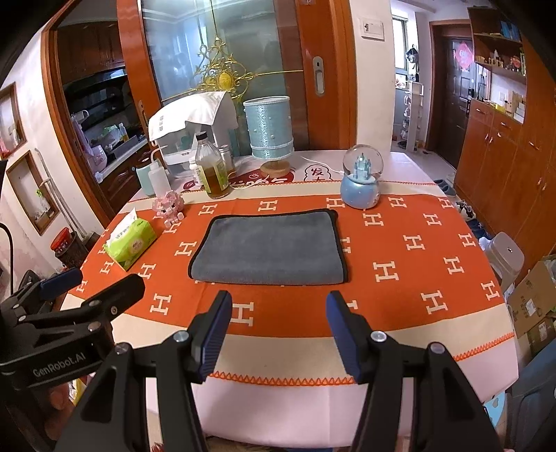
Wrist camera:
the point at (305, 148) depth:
82 cm
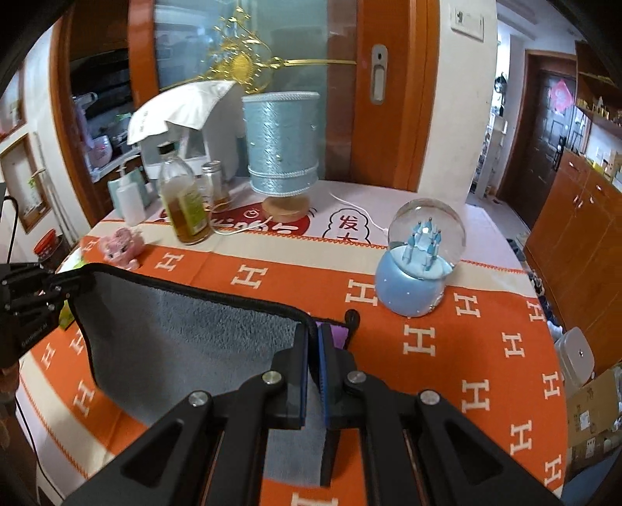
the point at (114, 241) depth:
33 cm
